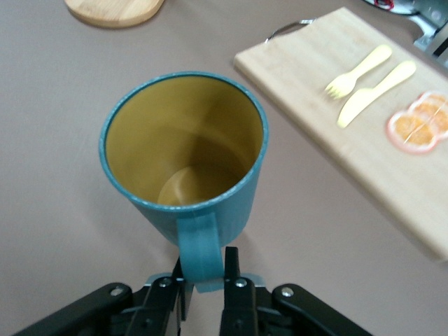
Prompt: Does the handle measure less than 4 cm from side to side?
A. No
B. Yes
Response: B

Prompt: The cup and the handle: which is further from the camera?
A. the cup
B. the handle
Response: A

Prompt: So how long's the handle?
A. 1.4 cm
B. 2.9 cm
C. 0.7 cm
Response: B

